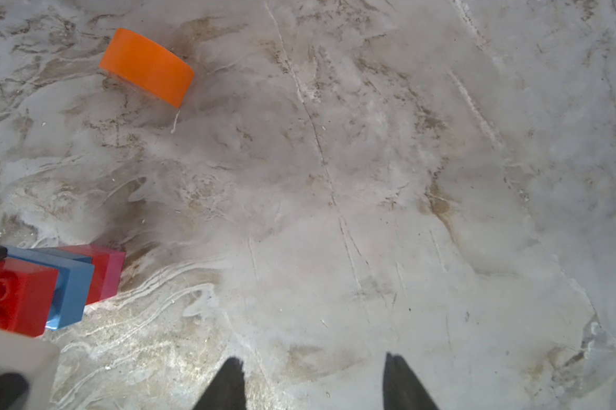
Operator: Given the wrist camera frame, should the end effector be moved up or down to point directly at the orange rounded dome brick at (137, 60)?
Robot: Up
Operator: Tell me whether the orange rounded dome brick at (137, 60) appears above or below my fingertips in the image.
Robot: Above
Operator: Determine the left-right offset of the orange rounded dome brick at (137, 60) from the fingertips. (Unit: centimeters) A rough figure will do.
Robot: Left by 13 centimetres
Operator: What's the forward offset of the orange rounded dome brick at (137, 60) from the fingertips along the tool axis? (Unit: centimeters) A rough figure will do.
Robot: Approx. 20 centimetres
